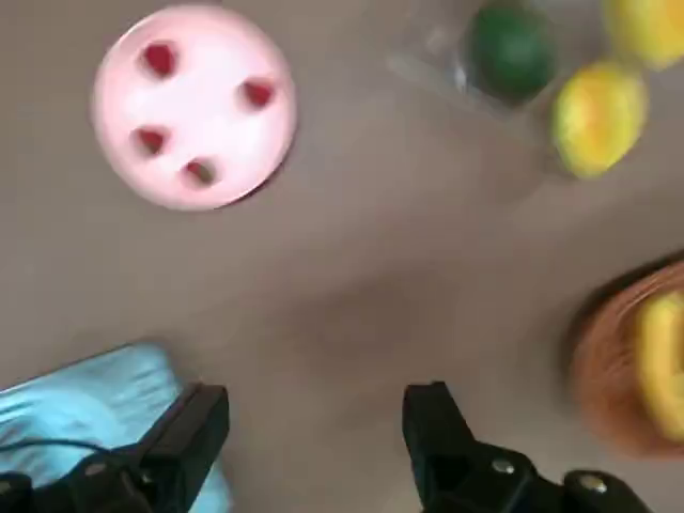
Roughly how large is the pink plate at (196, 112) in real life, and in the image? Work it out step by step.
Physical size ≈ 22.1 cm
Edge pixels: (123, 177), (266, 35)
Size in pixels = √((266 - 123)² + (177 - 35)²) = 202 px
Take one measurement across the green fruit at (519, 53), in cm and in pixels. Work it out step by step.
Physical size ≈ 7.8 cm
Edge pixels: (469, 53), (553, 53)
Size in pixels = 553 - 469 = 84 px
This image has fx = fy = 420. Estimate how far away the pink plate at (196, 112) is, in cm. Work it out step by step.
Distance from the camera = focal length × physical size / size in pixels = 420 × 22.1 / 202 = 46.0 cm
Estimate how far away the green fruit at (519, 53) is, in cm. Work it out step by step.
Distance from the camera = focal length × physical size / size in pixels = 420 × 7.8 / 84 = 39.0 cm
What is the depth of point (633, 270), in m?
0.522
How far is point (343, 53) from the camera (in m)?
0.448
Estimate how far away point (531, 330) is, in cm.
53.0
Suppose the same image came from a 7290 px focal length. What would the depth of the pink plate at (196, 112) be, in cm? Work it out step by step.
Distance from the camera = focal length × physical size / size in pixels = 7290 × 22.1 / 202 = 797.6 cm
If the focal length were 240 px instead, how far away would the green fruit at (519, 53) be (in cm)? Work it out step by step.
Distance from the camera = focal length × physical size / size in pixels = 240 × 7.8 / 84 = 22.3 cm
